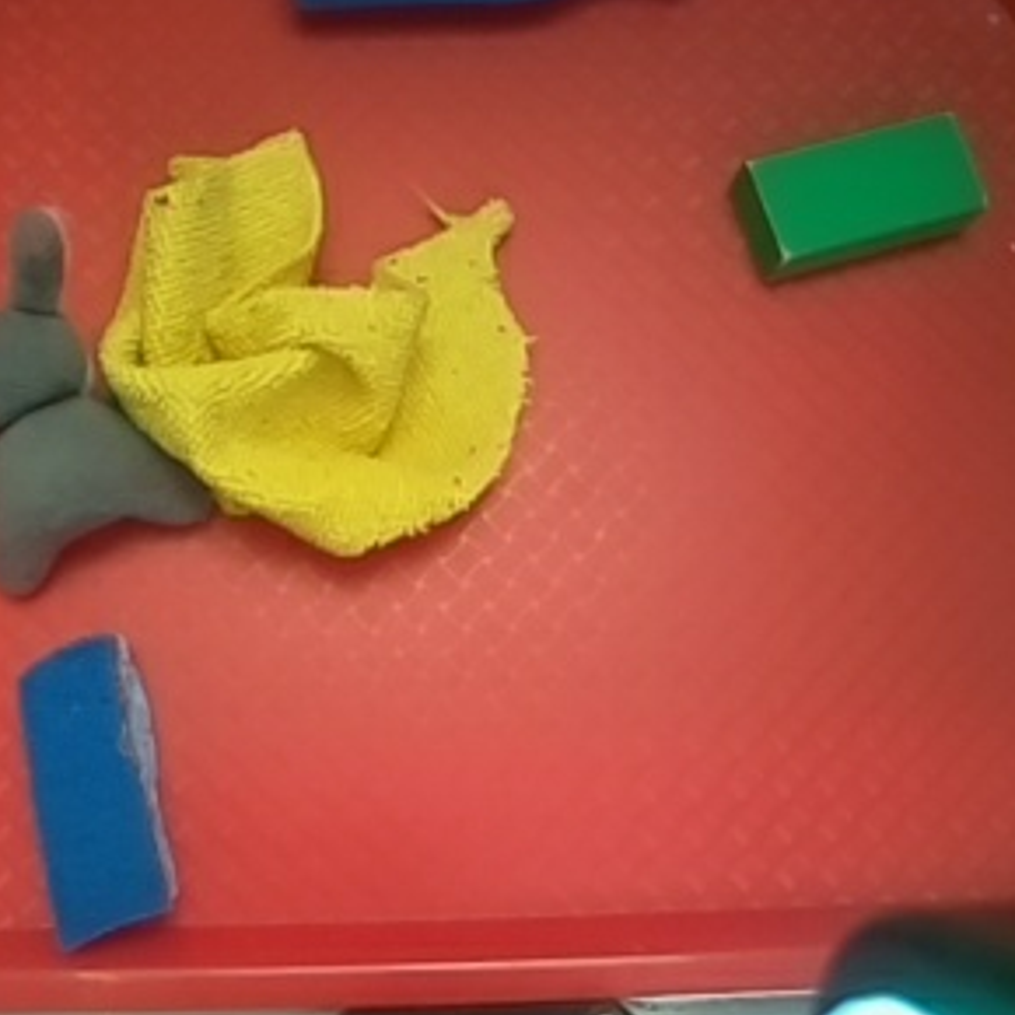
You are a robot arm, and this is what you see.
**Question:** What is the true length of the green block, not its size in pixels?
**Answer:** 6.7 centimeters

**Question:** For the green block, is its width over 6 centimeters?
**Answer:** Nope

**Question:** Estimate depth: the green block.
**Answer:** 30.7 centimeters

